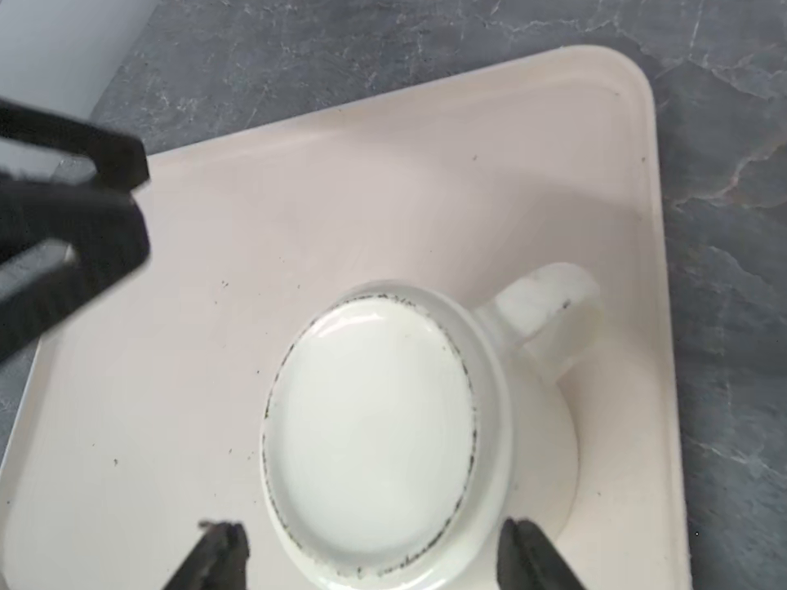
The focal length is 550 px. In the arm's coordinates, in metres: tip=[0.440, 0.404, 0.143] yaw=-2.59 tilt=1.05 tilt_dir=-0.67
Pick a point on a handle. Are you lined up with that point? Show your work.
Handle: pixel (544, 318)
Going straight down, the gripper lands at: (462, 545)
Error right in the image: about 0.023 m
Error up in the image: about 0.053 m
Image right, in the arm's axes = (cos(yaw), sin(yaw)) = (cos(-2.59), sin(-2.59)) = (-0.852, -0.524)
Image up, in the arm's axes = (-sin(yaw), cos(yaw)) = (0.524, -0.852)
Move = error right * image right + error up * image up = 0.023 * (-0.852, -0.524) + 0.053 * (0.524, -0.852) = (0.008, -0.057) m
Goal = tip + move = (0.440, 0.404) + (0.008, -0.057) = (0.448, 0.347) m
Length of the move = sqrt(0.008^2 + (-0.057)^2) = 0.058 m
Lined up (within 0.02 m)? 0.058 >= 0.02, so no
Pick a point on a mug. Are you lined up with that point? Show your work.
Mug: pixel (418, 441)
Going straight down, the gripper lands at: (462, 545)
Error right in the image: about -0.009 m
Error up in the image: about 0.022 m
Image right, in the arm's axes = (cos(yaw), sin(yaw)) = (cos(-2.59), sin(-2.59)) = (-0.852, -0.524)
Image up, in the arm's axes = (-sin(yaw), cos(yaw)) = (0.524, -0.852)
Move = error right * image right + error up * image up = -0.009 * (-0.852, -0.524) + 0.022 * (0.524, -0.852) = (0.019, -0.014) m
Goal = tip + move = (0.440, 0.404) + (0.019, -0.014) = (0.459, 0.390) m
Length of the move = sqrt(0.019^2 + (-0.014)^2) = 0.024 m
Lined up (within 0.02 m)? 0.024 >= 0.02, so no
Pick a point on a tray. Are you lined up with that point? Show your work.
Tray: pixel (451, 183)
Going straight down, the gripper lands at: (462, 545)
Error right in the image: about -0.023 m
Error up in the image: about 0.143 m
Image right, in the arm's axes = (cos(yaw), sin(yaw)) = (cos(-2.59), sin(-2.59)) = (-0.852, -0.524)
Image up, in the arm's axes = (-sin(yaw), cos(yaw)) = (0.524, -0.852)
Move = error right * image right + error up * image up = -0.023 * (-0.852, -0.524) + 0.143 * (0.524, -0.852) = (0.095, -0.110) m
Goal = tip + move = (0.440, 0.404) + (0.095, -0.110) = (0.535, 0.294) m
Length of the move = sqrt(0.095^2 + (-0.110)^2) = 0.145 m
Lined up (within 0.02 m)? 0.145 >= 0.02, so no
